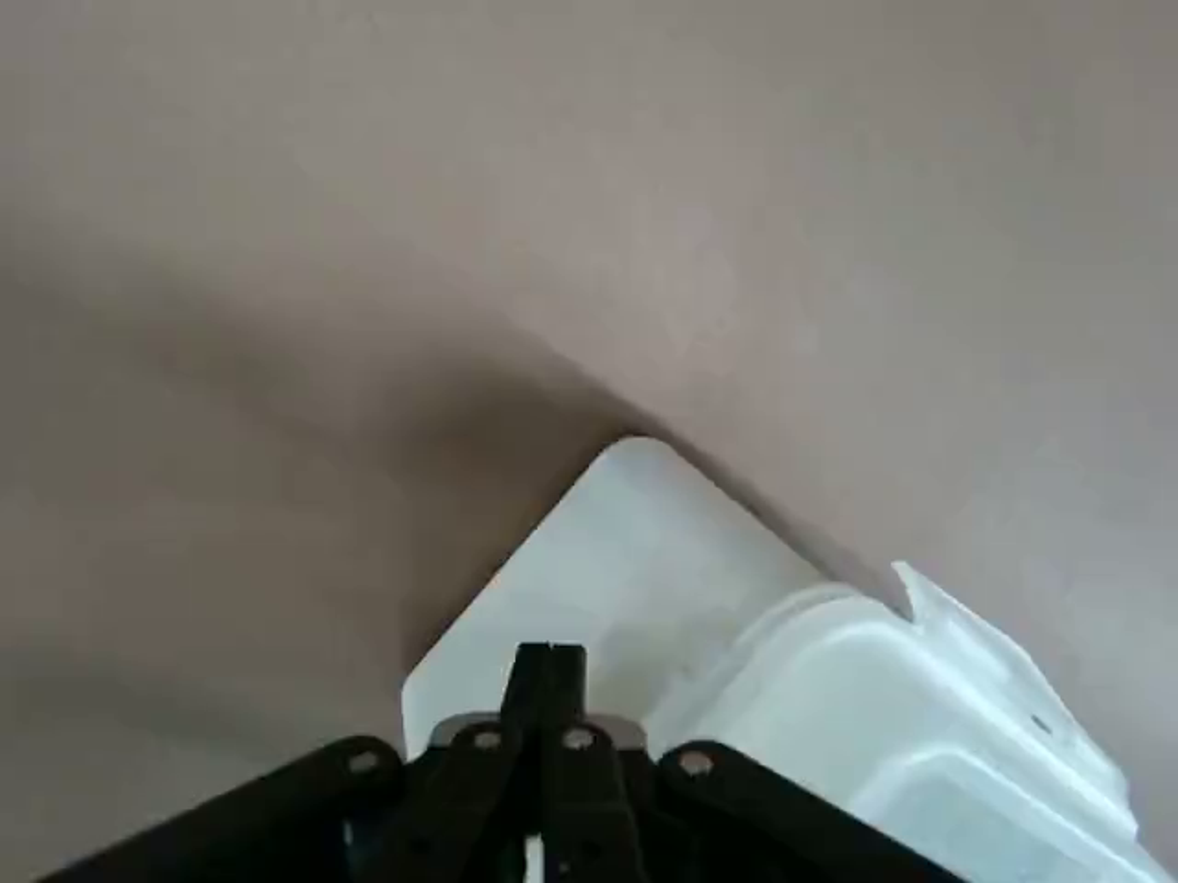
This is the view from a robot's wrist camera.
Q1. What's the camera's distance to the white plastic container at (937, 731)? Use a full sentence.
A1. Looking through the camera, the white plastic container at (937, 731) is about 14.1 cm away.

